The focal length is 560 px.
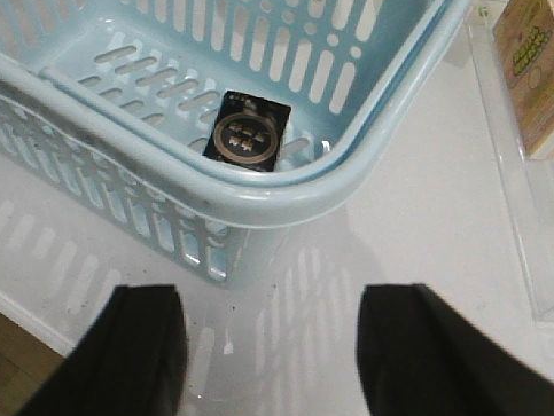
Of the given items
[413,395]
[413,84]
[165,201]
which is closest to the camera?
[413,395]

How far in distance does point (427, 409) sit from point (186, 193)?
15.5cm

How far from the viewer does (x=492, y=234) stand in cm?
45.1

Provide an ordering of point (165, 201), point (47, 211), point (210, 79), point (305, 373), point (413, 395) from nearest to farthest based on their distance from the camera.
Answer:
point (413, 395) < point (165, 201) < point (305, 373) < point (47, 211) < point (210, 79)

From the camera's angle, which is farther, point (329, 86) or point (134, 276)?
point (329, 86)

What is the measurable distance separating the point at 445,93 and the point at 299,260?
0.22 metres

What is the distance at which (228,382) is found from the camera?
369 millimetres

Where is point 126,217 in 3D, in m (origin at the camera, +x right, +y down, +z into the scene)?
(-0.100, 0.006, 0.375)

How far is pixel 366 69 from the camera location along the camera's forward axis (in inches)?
15.68

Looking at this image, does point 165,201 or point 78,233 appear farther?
point 78,233

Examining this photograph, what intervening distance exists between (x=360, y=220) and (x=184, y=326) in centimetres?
33.7

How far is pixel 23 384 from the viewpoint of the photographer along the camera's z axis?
1.09m

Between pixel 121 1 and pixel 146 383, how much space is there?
473 mm

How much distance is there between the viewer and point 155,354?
0.294ft

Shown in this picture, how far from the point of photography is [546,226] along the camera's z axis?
461 millimetres

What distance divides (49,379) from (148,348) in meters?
0.01

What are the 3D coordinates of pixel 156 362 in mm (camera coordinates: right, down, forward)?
(-19, 24, 88)

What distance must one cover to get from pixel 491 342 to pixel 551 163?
0.46 metres

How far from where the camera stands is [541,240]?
45.5 centimetres

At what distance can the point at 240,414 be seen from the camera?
36.1cm

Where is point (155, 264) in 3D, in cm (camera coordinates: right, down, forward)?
(-8.6, 4.0, 39.9)

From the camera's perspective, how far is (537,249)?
450 millimetres

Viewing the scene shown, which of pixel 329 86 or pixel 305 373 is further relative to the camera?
pixel 329 86
